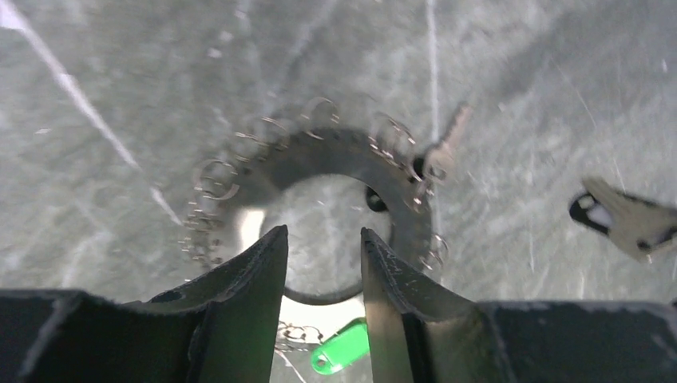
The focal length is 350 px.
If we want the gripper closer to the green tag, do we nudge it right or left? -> right
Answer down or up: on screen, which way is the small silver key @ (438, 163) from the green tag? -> up
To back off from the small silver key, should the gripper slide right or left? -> left
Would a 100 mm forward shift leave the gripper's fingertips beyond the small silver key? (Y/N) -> Y
